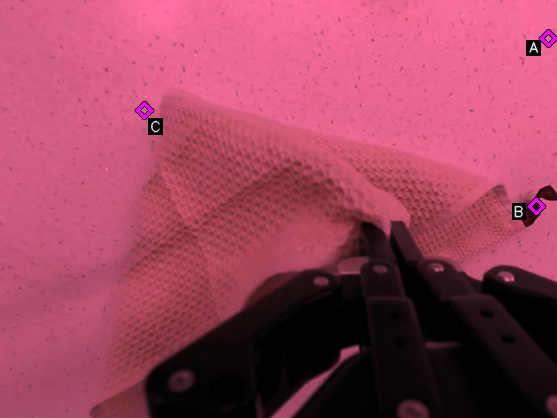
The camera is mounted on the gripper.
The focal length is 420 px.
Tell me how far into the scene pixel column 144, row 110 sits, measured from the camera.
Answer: I'd say 283 mm.
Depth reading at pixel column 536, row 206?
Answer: The camera is 301 mm from pixel column 536, row 206.
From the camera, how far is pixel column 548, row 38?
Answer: 273 mm, roughly.
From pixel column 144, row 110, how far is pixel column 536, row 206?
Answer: Just about 286 mm.
